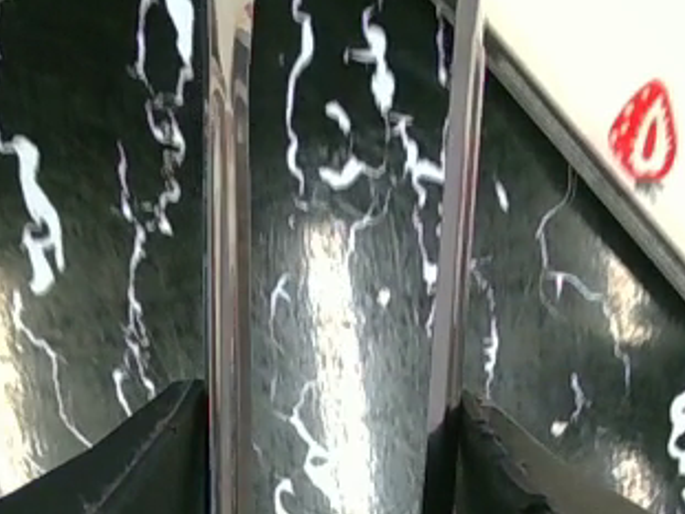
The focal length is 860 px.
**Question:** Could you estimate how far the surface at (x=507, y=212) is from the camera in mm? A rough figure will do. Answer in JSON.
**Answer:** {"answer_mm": 329}

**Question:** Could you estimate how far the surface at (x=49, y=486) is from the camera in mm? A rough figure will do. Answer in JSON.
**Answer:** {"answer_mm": 96}

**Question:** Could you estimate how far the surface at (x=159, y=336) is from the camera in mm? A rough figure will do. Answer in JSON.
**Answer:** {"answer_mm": 305}

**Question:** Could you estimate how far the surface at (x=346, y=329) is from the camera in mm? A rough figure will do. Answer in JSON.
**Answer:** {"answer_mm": 319}

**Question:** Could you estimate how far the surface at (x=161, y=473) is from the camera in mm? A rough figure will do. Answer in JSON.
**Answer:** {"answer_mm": 108}

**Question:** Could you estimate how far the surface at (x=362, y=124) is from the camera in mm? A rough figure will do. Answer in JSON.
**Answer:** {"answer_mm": 315}

